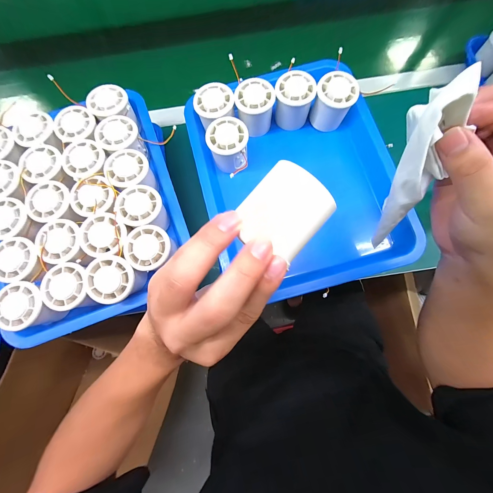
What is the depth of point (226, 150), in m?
0.30
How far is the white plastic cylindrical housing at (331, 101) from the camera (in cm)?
33.7
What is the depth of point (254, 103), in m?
0.32
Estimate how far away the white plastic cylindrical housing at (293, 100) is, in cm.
34.2
